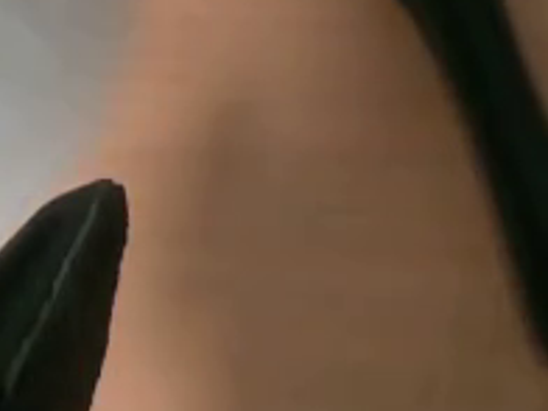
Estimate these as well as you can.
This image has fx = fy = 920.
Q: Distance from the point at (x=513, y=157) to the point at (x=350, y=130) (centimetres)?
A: 4.6
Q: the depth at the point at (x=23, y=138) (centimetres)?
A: 22.2
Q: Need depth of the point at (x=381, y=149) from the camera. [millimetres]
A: 209
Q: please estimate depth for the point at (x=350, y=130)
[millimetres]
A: 213
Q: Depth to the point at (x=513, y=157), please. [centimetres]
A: 17.8
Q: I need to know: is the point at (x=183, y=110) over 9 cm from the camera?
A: yes
